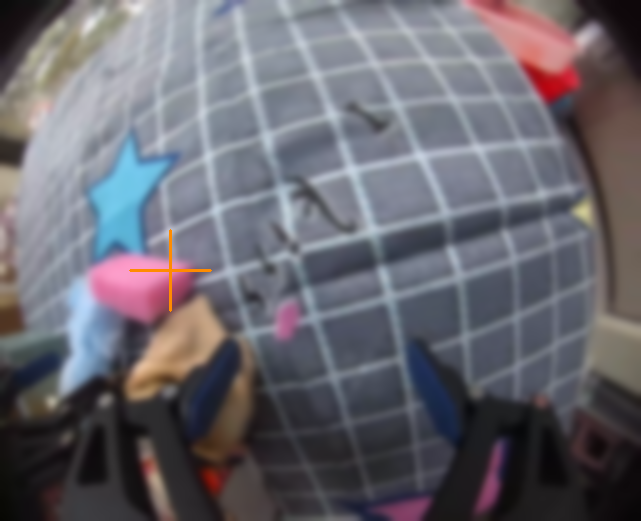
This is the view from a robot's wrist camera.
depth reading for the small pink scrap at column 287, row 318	14cm
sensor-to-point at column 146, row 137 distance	14cm
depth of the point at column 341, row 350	14cm
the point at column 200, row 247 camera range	14cm
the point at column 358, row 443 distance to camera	14cm
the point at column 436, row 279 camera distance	13cm
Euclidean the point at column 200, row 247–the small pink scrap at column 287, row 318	7cm
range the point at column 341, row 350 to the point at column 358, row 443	8cm
